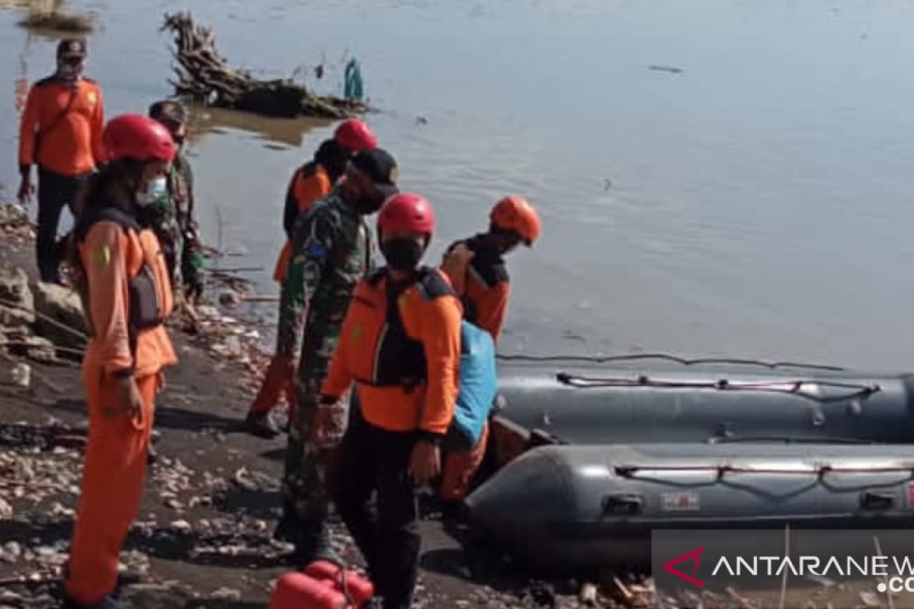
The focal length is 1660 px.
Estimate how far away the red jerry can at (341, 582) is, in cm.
517.2
